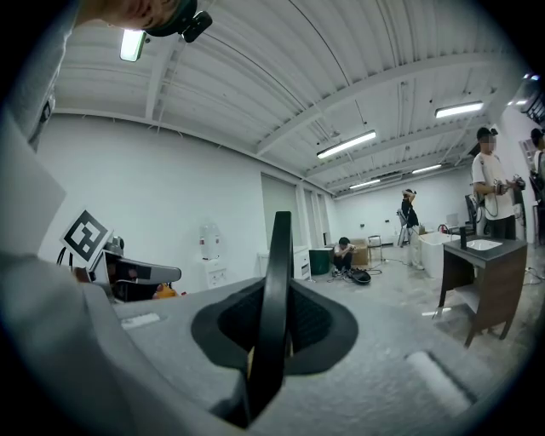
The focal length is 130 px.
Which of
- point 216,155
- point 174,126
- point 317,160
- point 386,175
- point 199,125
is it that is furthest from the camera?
point 386,175

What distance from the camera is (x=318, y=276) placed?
2856 millimetres

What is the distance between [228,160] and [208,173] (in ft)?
1.671

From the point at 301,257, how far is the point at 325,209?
9.965 ft

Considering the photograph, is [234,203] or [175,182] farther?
[234,203]

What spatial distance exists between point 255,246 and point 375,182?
16.763ft

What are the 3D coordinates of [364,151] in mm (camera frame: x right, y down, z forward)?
(2248, -1585, 2686)

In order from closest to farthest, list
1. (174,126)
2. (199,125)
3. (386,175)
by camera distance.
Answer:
(174,126)
(199,125)
(386,175)

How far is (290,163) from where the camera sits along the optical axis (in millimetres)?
3286

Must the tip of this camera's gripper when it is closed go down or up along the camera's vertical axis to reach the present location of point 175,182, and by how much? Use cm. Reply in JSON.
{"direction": "up", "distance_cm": 48.5}

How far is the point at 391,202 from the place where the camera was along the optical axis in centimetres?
411.7

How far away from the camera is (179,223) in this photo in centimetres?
146.2

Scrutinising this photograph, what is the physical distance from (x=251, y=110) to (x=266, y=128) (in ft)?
1.458

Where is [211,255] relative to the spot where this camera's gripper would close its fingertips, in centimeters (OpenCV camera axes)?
(-81.7, 47.7, 141.2)

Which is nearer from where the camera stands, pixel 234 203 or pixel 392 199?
pixel 234 203

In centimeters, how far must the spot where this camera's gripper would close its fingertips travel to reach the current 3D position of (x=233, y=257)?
206.0

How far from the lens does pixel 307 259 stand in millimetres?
2630

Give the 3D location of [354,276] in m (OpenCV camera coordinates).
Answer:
(1.599, 1.266, 2.227)

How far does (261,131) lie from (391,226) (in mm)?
5608

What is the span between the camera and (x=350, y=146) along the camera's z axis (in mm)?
2079

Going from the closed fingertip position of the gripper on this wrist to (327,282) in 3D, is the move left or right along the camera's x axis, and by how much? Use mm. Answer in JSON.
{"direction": "right", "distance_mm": 1096}

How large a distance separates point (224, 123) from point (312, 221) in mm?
3824

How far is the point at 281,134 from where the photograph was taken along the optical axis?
1991mm

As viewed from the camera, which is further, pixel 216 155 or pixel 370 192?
pixel 370 192

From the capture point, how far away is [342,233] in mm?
5274

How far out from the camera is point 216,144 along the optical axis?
6.720ft

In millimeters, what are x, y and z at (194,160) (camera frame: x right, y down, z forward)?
(-1258, -829, 1726)
